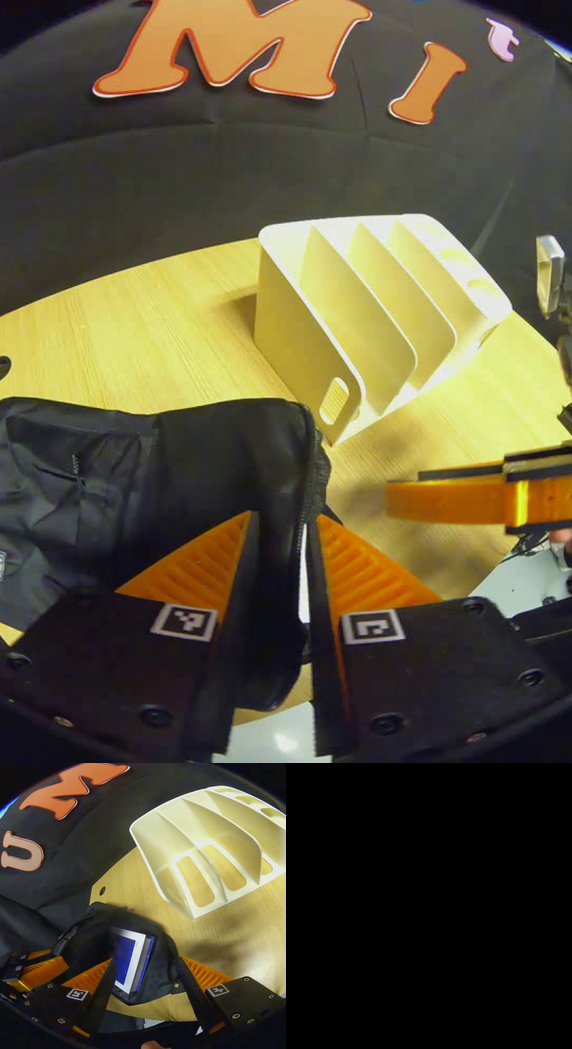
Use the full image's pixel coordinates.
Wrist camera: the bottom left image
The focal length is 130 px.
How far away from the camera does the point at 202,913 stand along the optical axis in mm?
236

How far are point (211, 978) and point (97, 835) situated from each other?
1.942 feet

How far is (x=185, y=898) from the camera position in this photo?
0.271 meters

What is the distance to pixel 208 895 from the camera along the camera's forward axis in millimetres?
241

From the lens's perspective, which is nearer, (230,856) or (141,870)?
(230,856)

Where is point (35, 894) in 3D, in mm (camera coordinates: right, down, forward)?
(-742, -97, 650)

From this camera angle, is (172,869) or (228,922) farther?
(172,869)

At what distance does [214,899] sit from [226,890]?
35 mm

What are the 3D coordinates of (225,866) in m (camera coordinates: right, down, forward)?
(0.185, -0.103, 0.229)

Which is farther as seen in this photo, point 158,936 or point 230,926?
point 158,936

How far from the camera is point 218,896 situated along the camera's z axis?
225 millimetres

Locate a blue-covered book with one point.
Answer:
(129, 957)

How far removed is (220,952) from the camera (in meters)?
0.186

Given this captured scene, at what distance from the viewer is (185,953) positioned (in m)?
0.233

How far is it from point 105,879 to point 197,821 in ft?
1.746

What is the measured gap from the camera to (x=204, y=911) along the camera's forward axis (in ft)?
0.770

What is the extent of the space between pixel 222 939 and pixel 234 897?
9.2cm

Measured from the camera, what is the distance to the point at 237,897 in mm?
194
